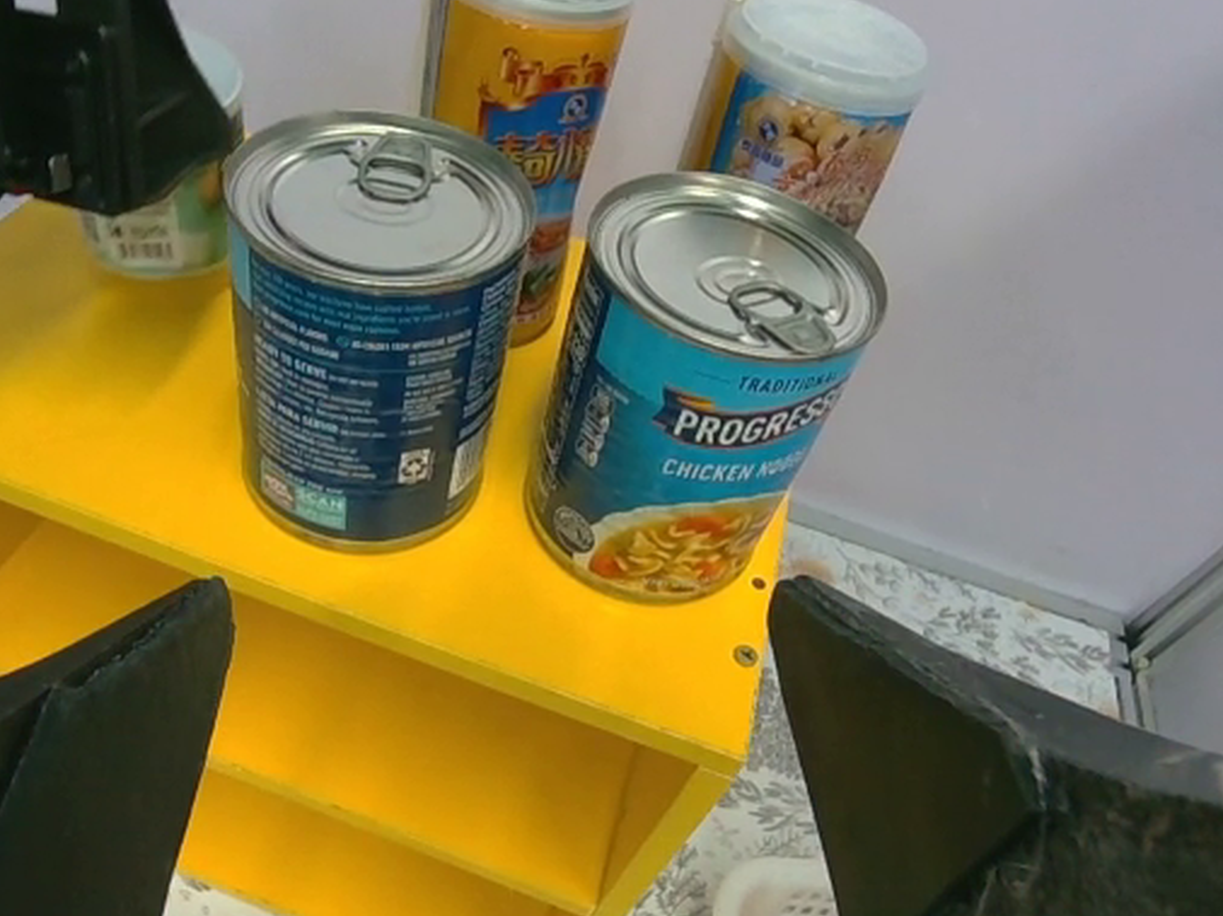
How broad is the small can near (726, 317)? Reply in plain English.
Width-wise, the small can near (726, 317) comes in at 79 millimetres.
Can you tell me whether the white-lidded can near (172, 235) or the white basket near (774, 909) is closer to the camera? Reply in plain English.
Between the white-lidded can near (172, 235) and the white basket near (774, 909), the lens is nearest to the white-lidded can.
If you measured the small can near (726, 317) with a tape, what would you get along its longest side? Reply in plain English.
Along its longest axis, the small can near (726, 317) measures 134 millimetres.
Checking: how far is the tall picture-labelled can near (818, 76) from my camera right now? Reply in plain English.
The camera is separated from the tall picture-labelled can near (818, 76) by 284 millimetres.
